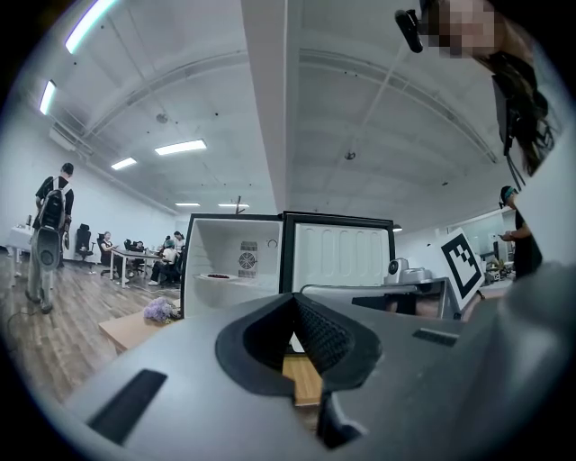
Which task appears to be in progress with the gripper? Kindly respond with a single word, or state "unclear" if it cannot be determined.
Unclear

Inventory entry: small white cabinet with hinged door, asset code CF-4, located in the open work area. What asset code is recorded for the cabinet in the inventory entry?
The recorded asset code is CF-4.

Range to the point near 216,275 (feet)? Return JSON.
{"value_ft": 1.6}

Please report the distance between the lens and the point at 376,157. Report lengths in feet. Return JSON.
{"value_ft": 9.2}

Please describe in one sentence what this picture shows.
A wide-angle view shows a dark gripper in front of an open white cabinet resembling a small refrigerator, inside a large white room with several people in the background.

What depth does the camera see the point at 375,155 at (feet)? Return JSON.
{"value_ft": 9.1}

